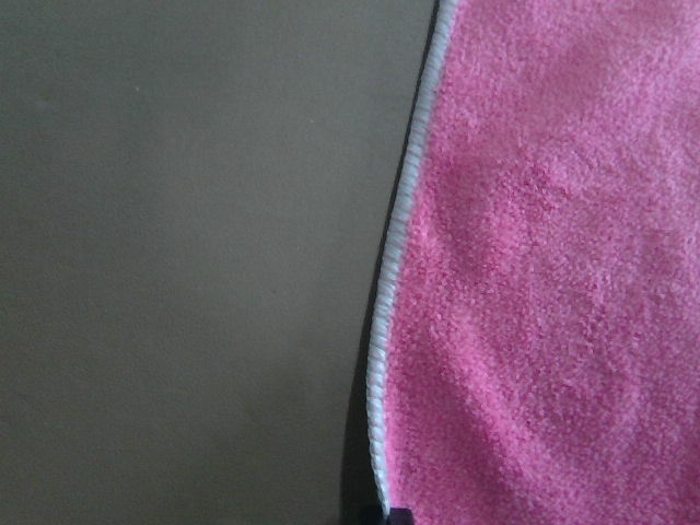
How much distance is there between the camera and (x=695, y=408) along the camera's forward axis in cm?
17.6

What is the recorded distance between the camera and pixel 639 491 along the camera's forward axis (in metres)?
0.170

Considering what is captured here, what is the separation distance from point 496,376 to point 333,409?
5.5cm

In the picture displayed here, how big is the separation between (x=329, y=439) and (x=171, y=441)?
5.0cm

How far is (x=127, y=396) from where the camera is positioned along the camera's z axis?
0.522 ft

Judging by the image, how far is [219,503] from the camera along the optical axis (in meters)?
0.158

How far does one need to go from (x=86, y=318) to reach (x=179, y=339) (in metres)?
0.029

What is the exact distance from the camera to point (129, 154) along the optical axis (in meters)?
0.168

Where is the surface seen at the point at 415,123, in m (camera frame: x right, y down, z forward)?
(0.023, -0.050, 0.180)

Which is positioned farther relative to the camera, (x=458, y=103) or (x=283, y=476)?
(x=458, y=103)

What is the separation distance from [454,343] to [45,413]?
130mm

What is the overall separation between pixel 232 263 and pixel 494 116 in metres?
0.106

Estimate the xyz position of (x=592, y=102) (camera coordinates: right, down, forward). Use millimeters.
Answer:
(90, -61, 189)

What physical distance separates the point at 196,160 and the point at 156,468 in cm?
9.9

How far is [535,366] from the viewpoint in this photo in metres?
0.171

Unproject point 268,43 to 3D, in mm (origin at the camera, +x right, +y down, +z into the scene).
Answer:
(-29, -78, 178)

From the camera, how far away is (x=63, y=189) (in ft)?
0.538

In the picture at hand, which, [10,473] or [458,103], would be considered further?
[458,103]

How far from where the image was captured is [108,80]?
6.68 inches

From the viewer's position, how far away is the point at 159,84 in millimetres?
172
